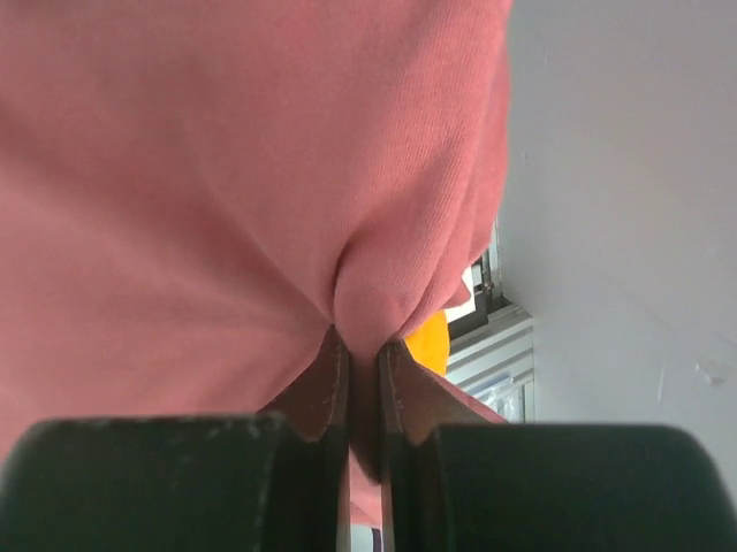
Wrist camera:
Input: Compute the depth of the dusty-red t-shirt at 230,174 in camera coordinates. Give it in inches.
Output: 5.5 inches
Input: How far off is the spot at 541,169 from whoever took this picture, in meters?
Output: 0.317 meters
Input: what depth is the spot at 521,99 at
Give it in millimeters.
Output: 307 millimeters
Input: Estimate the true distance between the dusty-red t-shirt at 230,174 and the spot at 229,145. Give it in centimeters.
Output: 0.9 centimeters
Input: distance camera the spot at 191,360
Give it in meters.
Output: 0.170 meters
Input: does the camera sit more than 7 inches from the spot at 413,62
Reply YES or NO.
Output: NO
